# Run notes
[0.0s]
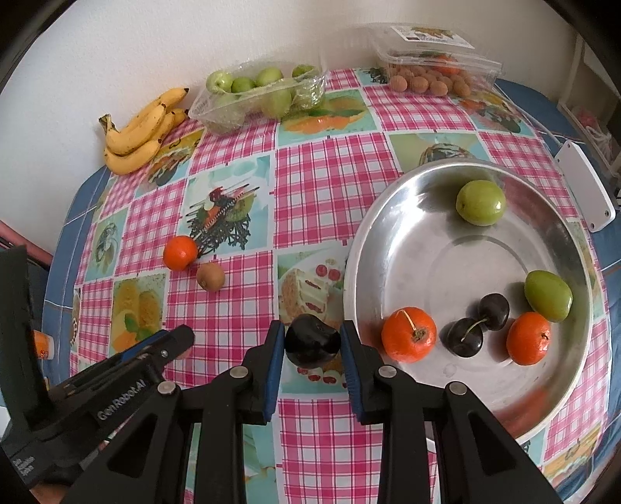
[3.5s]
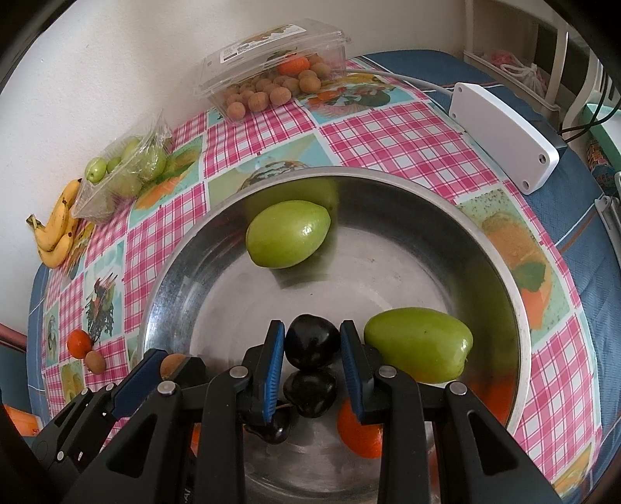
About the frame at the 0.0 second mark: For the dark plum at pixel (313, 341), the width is 2.7 cm.
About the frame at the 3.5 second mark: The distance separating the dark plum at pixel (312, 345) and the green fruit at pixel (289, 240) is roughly 5.8 cm.
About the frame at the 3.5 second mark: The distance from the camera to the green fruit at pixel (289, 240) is 13.2 cm.
